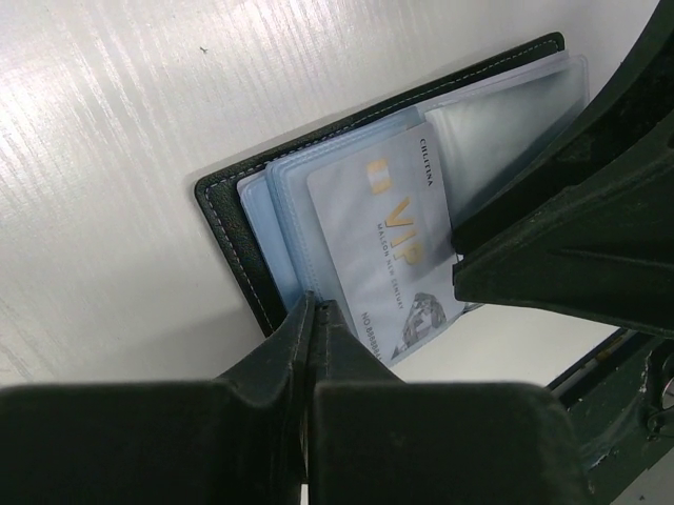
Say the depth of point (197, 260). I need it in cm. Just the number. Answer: 13.7
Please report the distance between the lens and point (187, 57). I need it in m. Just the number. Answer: 0.121
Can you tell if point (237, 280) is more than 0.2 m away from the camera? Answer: no
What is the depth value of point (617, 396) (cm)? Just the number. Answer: 28.6
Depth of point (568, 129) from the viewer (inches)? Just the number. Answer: 5.6
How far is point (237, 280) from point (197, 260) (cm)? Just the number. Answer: 1.5
